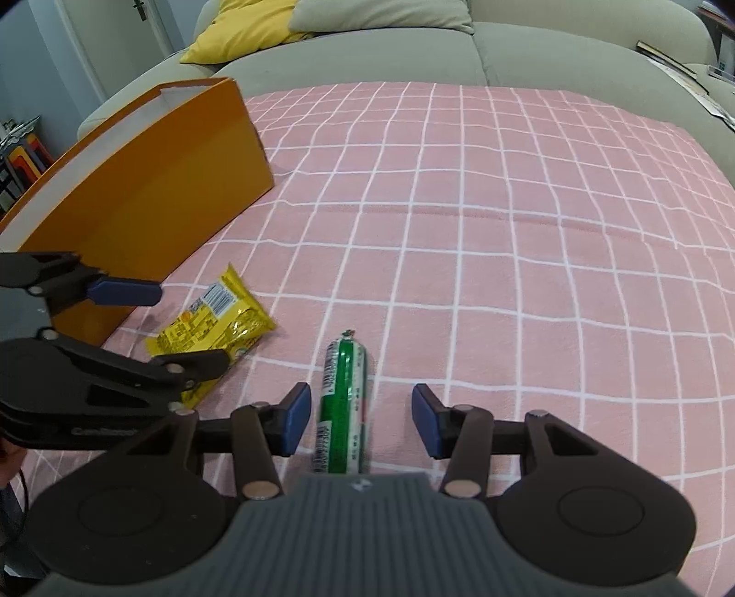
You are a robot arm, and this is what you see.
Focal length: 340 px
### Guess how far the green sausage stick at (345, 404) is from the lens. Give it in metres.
0.135 m

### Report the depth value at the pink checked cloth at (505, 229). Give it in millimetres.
220 mm

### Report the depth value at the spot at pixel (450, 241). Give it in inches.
8.7 in

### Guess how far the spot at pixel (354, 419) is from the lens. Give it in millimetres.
134 mm

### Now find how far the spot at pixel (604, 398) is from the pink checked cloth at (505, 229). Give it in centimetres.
13.0 cm

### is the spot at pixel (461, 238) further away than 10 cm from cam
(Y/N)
Y

